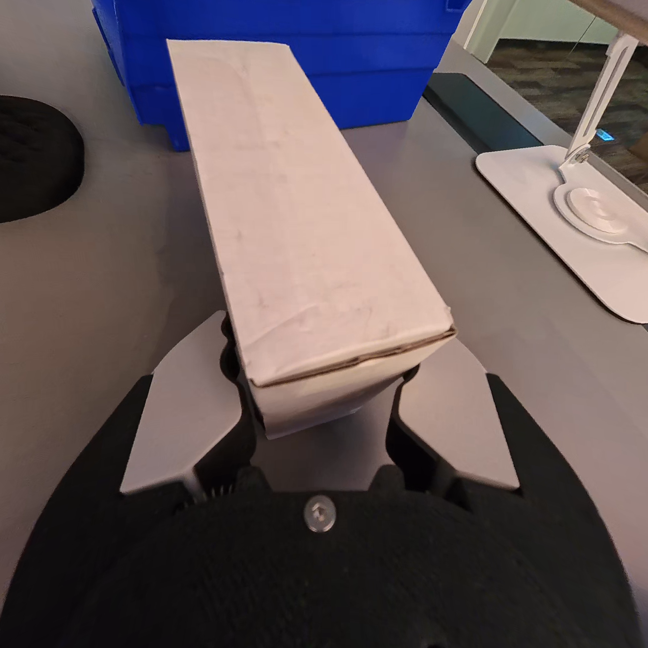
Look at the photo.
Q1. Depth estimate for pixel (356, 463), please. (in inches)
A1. 5.7 in.

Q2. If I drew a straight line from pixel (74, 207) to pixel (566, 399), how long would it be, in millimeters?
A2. 367 mm.

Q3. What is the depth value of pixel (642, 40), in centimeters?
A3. 17.5 cm.

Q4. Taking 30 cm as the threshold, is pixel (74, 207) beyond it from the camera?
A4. No.

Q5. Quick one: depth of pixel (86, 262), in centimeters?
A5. 17.7 cm.

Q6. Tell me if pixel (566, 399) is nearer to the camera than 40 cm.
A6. Yes.

